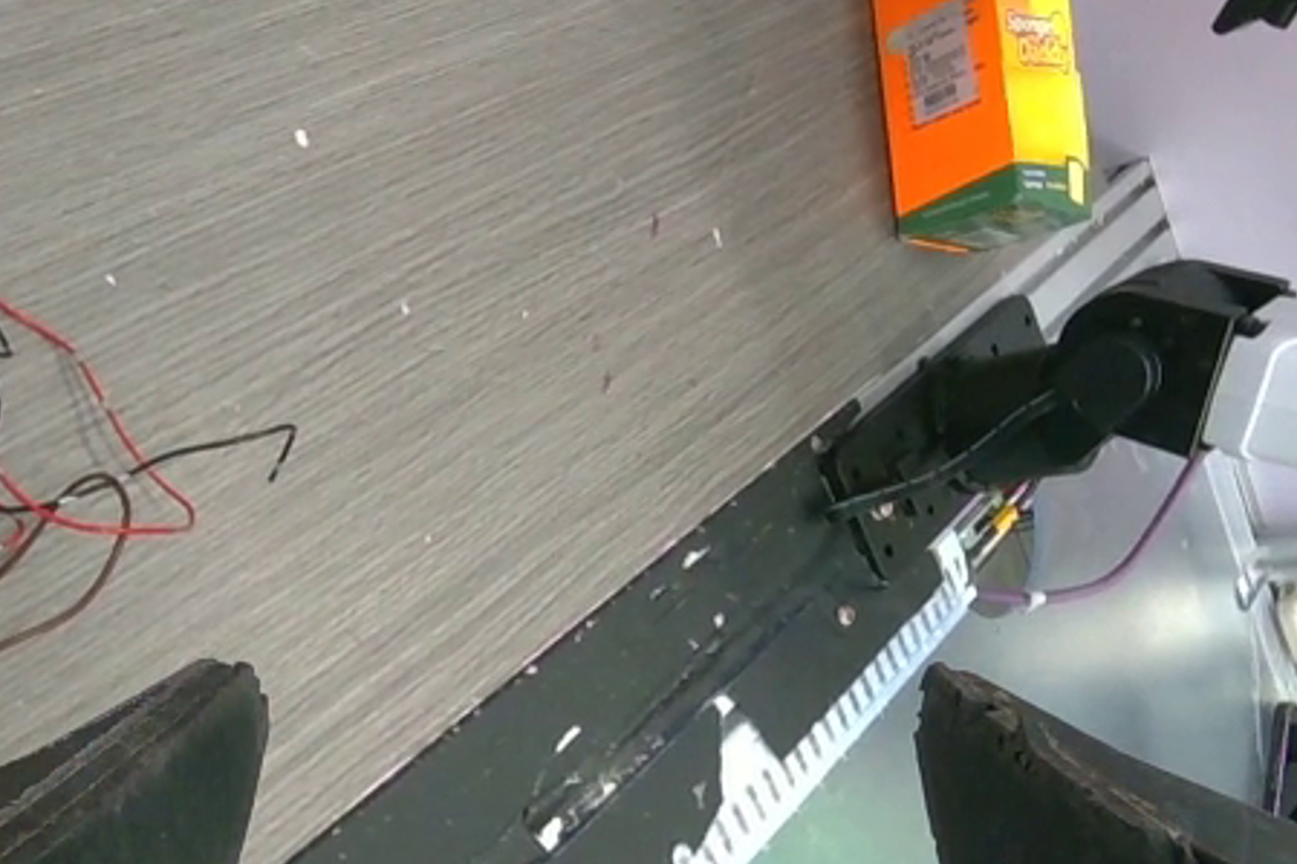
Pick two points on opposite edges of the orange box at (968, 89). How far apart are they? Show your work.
Actual size ~ 9.1 cm
Endpoints: (885, 99), (1078, 78)
Size in pixels = sqrt((1078 - 885)**2 + (99 - 78)**2) = 194 px
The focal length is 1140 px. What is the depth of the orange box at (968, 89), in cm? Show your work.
Distance from the camera = focal length * actual size / size in pixels = 1140 * 9.1 / 194 = 53.5 cm
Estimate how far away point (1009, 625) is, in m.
0.597
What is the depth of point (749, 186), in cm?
49.5
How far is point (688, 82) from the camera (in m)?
0.474
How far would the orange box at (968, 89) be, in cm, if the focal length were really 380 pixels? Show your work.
Distance from the camera = focal length * actual size / size in pixels = 380 * 9.1 / 194 = 17.8 cm
